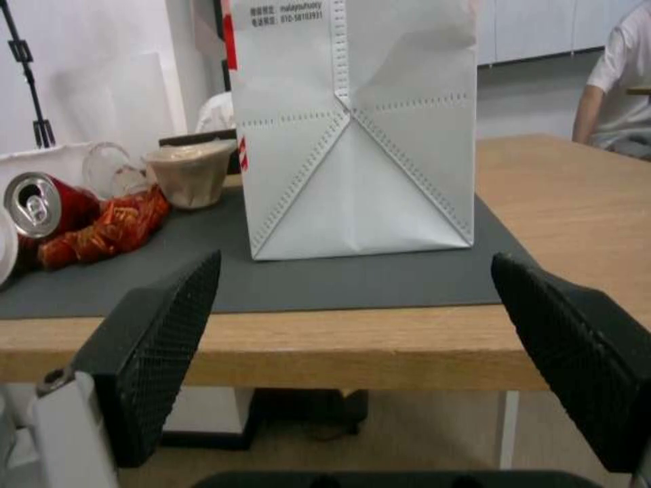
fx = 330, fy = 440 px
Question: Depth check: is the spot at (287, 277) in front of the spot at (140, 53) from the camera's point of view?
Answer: yes

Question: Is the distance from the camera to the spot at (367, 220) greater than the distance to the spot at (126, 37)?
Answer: no

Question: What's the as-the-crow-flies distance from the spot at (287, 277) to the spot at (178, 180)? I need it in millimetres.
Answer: 285 mm

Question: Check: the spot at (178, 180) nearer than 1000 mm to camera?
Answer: yes

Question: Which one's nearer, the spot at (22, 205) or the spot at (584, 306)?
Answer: the spot at (584, 306)

